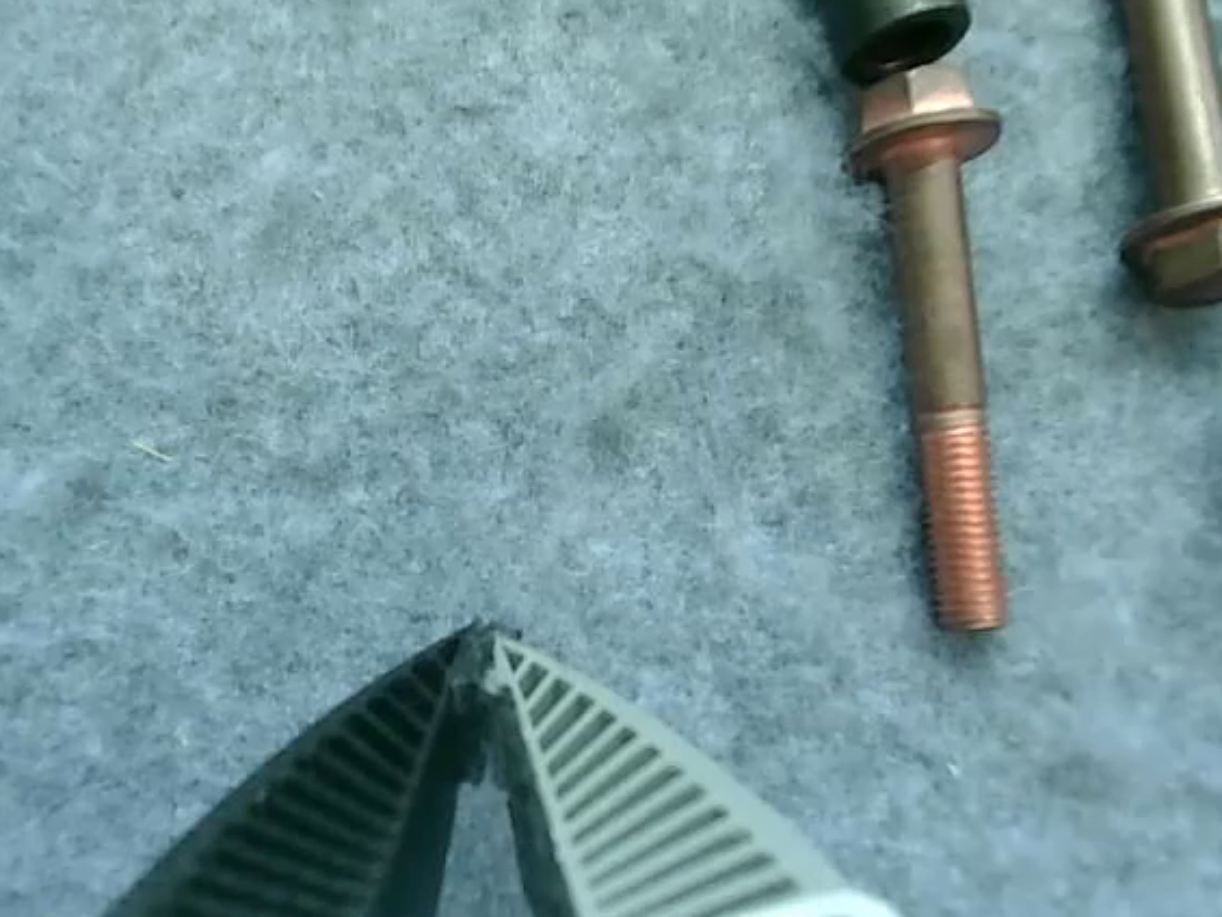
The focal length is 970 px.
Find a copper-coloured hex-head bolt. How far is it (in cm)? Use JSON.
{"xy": [926, 126], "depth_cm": 12.7}
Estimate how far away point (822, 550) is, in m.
0.137
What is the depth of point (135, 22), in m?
0.151
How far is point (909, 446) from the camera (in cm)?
13.8
